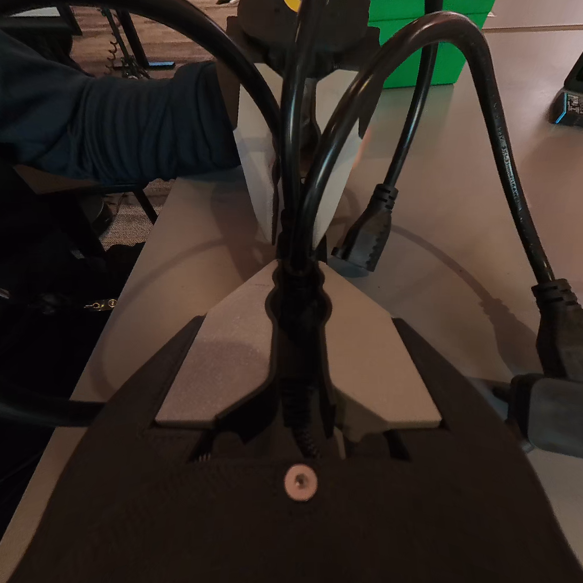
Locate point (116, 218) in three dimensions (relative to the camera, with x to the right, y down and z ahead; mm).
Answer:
(-870, -368, 1436)

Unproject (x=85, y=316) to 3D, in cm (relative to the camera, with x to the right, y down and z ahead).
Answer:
(-22.7, 2.7, 32.0)

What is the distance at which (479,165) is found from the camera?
0.290m

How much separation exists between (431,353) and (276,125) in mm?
116

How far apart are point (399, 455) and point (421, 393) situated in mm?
16

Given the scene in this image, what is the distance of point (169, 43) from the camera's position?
9.527ft

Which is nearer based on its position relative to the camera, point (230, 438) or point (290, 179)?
point (230, 438)

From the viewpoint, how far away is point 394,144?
0.322 m

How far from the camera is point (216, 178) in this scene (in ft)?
1.006

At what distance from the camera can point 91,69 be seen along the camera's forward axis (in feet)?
8.035

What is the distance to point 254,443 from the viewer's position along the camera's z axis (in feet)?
0.531

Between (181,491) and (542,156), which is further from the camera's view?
(542,156)

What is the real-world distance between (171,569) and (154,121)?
0.340m

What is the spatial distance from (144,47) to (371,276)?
3.872 meters

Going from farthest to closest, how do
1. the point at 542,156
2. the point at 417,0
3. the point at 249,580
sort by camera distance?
the point at 417,0 > the point at 542,156 > the point at 249,580

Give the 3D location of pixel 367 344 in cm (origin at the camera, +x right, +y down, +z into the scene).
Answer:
(2.3, 1.6, 8.4)

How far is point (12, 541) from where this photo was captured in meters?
0.147

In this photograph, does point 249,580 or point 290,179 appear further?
point 290,179

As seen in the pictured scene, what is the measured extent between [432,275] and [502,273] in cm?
5.3

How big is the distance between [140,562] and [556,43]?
2.564ft

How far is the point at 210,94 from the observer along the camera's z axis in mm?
256

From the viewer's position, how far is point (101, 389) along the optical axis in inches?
7.36

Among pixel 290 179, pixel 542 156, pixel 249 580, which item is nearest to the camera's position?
pixel 249 580
